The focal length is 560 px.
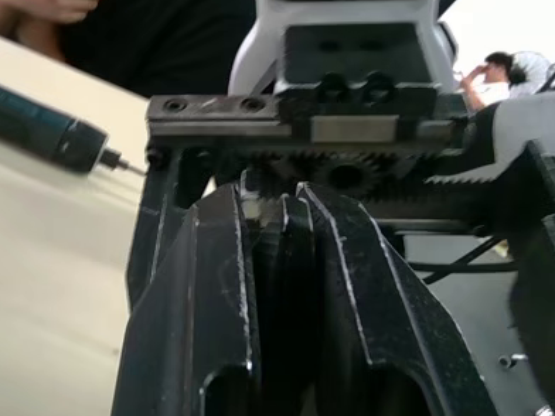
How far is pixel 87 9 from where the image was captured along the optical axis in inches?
32.27

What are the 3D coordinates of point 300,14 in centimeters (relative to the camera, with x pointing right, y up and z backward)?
(0.5, 4.6, -13.0)

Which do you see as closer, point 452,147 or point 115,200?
point 452,147

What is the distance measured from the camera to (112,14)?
0.83 m

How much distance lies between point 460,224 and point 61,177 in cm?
35.2

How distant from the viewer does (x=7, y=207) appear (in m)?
0.36

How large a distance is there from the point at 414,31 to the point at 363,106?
0.03 m

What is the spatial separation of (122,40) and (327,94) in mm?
790

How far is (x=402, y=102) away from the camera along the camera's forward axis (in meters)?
0.12

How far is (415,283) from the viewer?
7.2 cm

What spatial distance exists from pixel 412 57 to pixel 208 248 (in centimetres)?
7.7

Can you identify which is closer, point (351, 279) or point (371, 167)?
point (351, 279)

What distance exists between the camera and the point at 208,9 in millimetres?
812

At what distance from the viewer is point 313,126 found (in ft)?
0.41

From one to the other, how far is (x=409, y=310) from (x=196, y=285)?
0.03 meters

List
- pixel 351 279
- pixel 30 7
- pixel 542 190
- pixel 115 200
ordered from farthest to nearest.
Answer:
1. pixel 30 7
2. pixel 115 200
3. pixel 542 190
4. pixel 351 279

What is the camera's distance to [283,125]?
12.6 cm

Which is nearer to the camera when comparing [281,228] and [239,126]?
[281,228]

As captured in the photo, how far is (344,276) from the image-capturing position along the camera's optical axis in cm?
6.8

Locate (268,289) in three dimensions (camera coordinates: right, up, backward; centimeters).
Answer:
(-0.1, -1.1, -7.5)

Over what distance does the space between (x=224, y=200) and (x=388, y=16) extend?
0.247ft

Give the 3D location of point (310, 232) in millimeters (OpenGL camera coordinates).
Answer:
(4, -3, -78)

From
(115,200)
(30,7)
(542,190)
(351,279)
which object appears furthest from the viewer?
(30,7)
